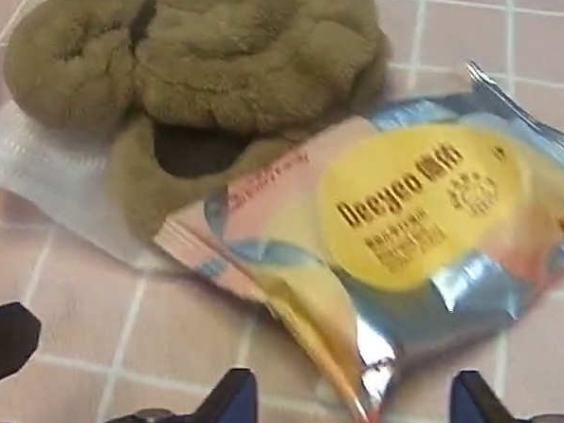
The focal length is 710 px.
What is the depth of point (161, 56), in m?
0.22
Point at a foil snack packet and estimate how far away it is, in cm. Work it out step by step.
Position in the image: (418, 226)
Edge pixels: (328, 128), (487, 334)
Size in pixels = sqrt((487 - 328)**2 + (334 - 128)**2) = 260 px
Actual size ~ 7.8 cm
Depth = focal length * actual size / size in pixels = 710 * 7.8 / 260 = 21.3 cm
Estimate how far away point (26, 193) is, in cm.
22.3
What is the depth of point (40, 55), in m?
0.21
